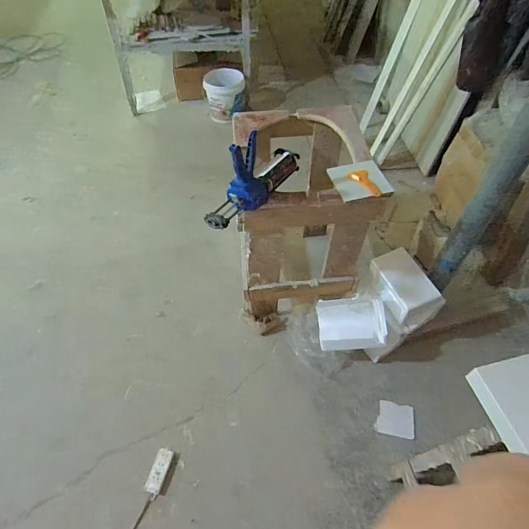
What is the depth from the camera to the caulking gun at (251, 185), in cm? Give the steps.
Edge pixels: (288, 150), (211, 228)
Actual size parallel to the image plane ≈ 29.5 cm
Size in pixels = sqrt((288 - 211)^2 + (228 - 150)^2) = 110 px
Focal length ≈ 370 px
Distance from the camera = focal length * actual size / size in pixels = 370 * 29.5 / 110 = 99.2 cm
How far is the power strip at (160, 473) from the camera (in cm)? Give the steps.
Edge pixels: (168, 448), (149, 495)
Actual size parallel to the image plane ≈ 16.9 cm
Size in pixels = sqrt((168 - 149)^2 + (495 - 448)^2) = 51 px
Distance from the camera = focal length * actual size / size in pixels = 370 * 16.9 / 51 = 122.6 cm
